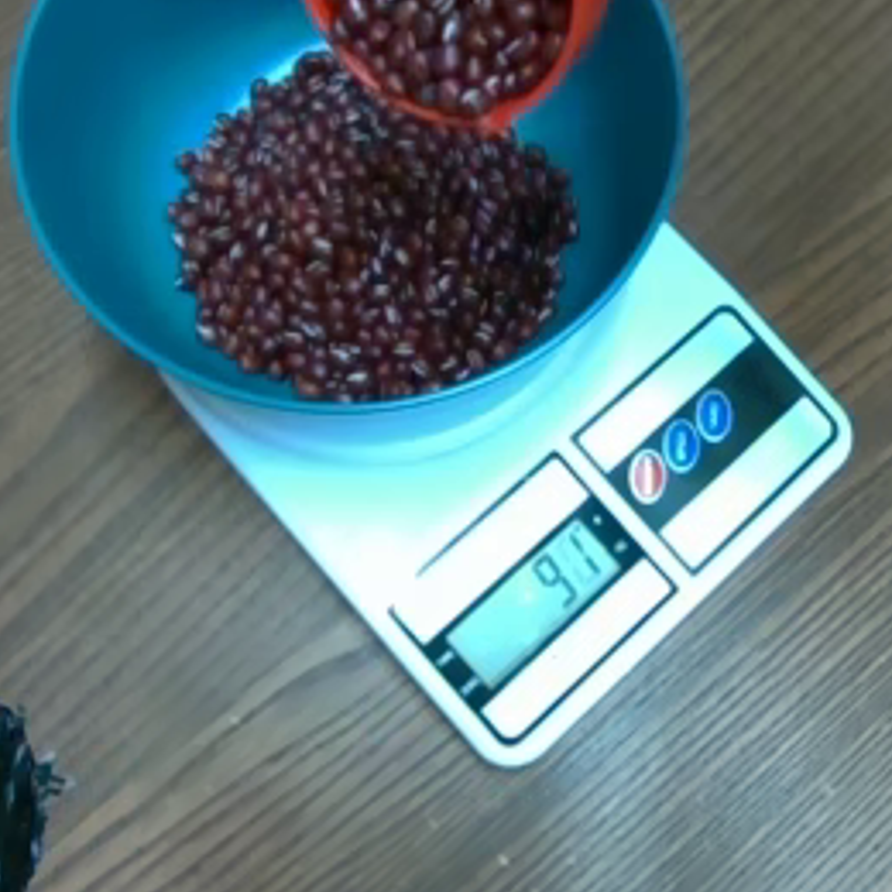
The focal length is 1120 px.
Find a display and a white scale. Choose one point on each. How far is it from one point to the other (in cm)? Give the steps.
Display: pixel (536, 598), depth ≈ 32.5 cm
White scale: pixel (523, 516), depth ≈ 32.9 cm
Difference across the image ≈ 2.4 cm
Depth difference = 32.9 − 32.5 = 0.4 cm
Straight-line distance = √(difference across the image² + depth difference²) = √(2.4² + 0.4²) = 2.4 cm
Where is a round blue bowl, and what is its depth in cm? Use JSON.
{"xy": [173, 18], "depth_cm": 31.7}
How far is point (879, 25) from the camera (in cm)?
42.1
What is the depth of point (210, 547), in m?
0.34
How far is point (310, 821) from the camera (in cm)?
31.7
